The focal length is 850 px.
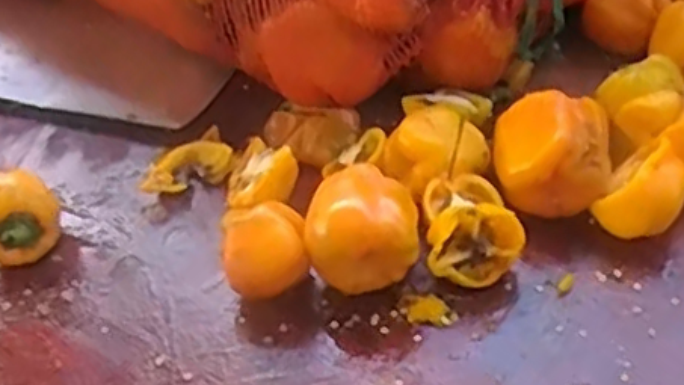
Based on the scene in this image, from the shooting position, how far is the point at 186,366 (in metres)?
0.511

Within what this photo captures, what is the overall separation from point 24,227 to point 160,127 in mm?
153

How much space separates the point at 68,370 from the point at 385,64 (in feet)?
0.990

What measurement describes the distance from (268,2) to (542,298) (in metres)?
0.280

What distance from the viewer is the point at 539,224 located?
0.561 meters

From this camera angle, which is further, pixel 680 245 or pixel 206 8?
pixel 206 8

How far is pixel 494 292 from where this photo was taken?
20.74 inches

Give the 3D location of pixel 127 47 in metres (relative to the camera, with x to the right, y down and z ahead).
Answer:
(-0.180, -0.122, 0.728)

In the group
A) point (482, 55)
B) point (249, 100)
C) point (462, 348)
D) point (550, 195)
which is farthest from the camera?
point (249, 100)

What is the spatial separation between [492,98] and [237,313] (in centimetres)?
26.0

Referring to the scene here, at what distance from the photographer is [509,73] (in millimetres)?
673

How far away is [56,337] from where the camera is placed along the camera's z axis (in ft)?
1.770

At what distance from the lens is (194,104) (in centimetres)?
70.6

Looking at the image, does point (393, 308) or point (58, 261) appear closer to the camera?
point (393, 308)

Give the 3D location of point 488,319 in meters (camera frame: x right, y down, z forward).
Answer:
(0.089, 0.077, 0.513)

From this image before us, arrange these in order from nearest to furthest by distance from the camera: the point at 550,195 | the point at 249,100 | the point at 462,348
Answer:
1. the point at 462,348
2. the point at 550,195
3. the point at 249,100

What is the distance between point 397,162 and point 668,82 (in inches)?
7.56

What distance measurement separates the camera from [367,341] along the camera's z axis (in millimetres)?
510

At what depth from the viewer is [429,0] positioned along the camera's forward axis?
0.597 meters

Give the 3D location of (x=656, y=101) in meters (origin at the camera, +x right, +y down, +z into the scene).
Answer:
(0.209, -0.060, 0.567)

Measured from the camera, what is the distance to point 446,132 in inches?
22.33

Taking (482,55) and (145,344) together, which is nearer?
(145,344)
